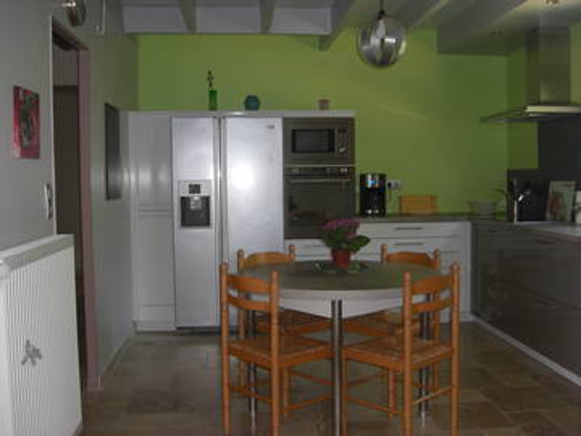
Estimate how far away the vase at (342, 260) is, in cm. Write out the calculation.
Edge pixels: (341, 249), (341, 269)
True size: about 11.5 cm
Size in pixels = 269 - 249 = 20 px
Focal length: about 640 px
Depth = focal length * true size / size in pixels = 640 * 11.5 / 20 = 368.0 cm
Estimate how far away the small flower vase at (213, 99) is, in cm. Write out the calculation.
Edge pixels: (212, 89), (213, 110)
True size: about 18.1 cm
Size in pixels = sqrt((213 - 212)^2 + (110 - 89)^2) = 21 px
Depth = focal length * true size / size in pixels = 640 * 18.1 / 21 = 551.6 cm
